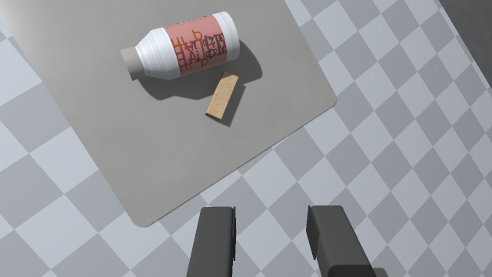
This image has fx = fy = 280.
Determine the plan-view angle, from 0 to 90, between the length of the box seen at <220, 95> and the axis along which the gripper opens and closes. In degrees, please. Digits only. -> 67
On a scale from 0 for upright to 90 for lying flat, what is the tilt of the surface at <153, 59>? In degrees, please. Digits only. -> 54
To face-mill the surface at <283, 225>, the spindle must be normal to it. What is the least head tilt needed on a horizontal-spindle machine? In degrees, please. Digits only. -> 90
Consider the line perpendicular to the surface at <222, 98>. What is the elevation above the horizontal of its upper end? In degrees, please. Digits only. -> 90
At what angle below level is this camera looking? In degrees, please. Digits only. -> 73
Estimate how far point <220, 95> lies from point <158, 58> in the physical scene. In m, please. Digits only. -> 0.07
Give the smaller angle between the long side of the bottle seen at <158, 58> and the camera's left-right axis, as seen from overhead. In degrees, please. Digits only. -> 23
